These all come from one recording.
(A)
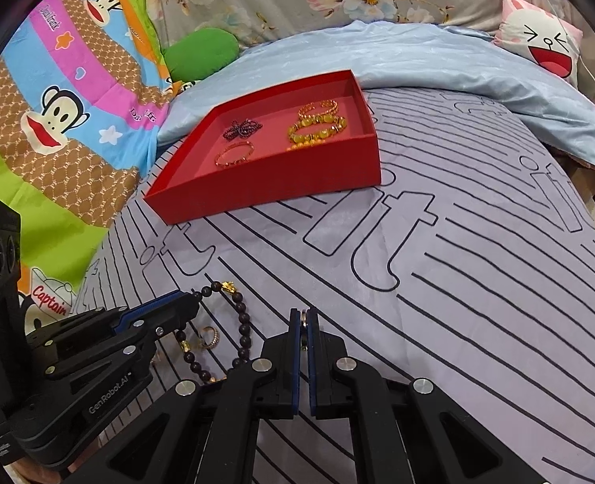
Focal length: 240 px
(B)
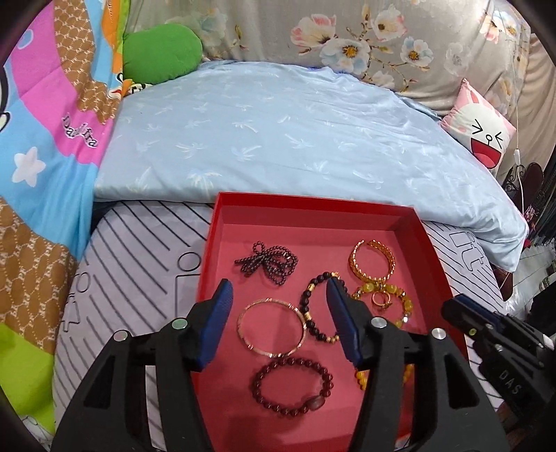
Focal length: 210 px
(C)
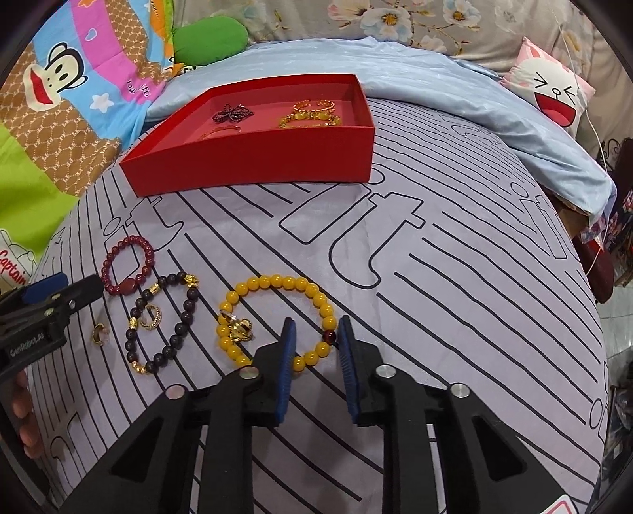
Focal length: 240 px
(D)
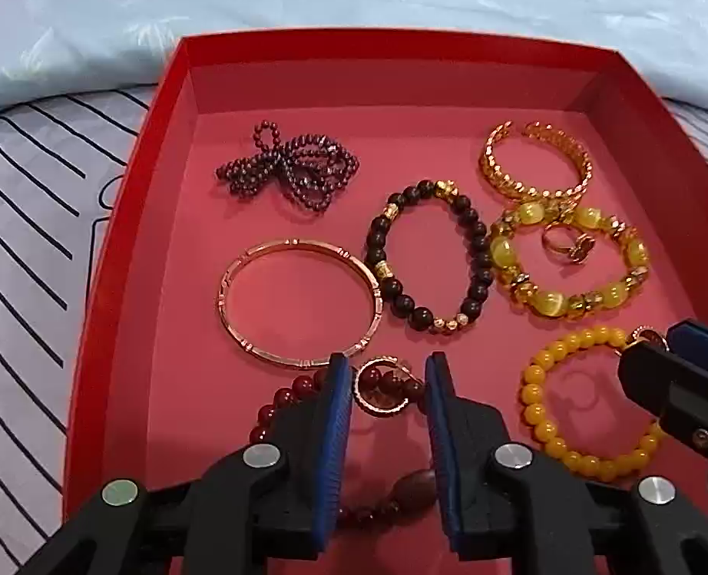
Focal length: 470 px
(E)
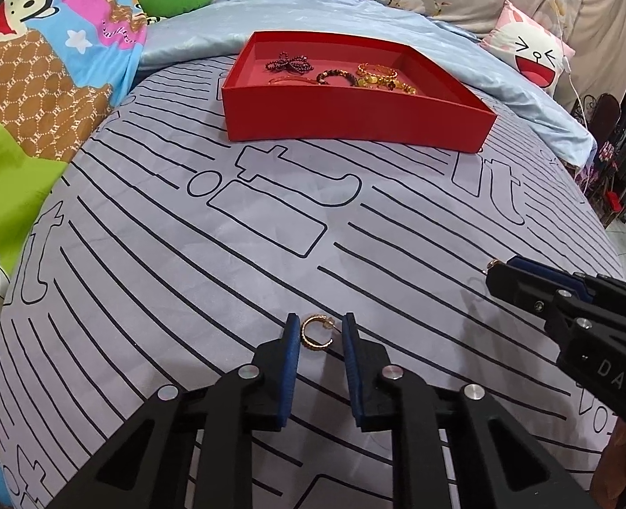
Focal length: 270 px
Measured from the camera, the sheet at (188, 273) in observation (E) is 137mm away.
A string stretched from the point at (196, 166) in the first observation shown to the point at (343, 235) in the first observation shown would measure 251mm.
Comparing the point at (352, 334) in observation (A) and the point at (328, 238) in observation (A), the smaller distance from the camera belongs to the point at (352, 334) in observation (A).
